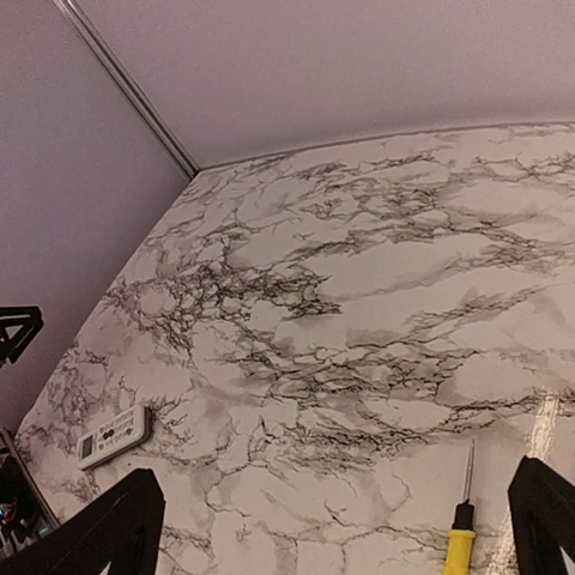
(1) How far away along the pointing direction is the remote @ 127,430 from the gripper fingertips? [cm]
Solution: For the fingertips to be even with the remote @ 127,430, the arm must advance 24.5 centimetres.
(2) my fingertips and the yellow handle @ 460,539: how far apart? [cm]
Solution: The Euclidean distance from the gripper fingertips to the yellow handle @ 460,539 is 19.1 centimetres.
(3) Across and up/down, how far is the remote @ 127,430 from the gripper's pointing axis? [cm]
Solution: To line the gripper up with the remote @ 127,430 in its own frame, it should move 24.0 centimetres to the left and 25.6 centimetres down.
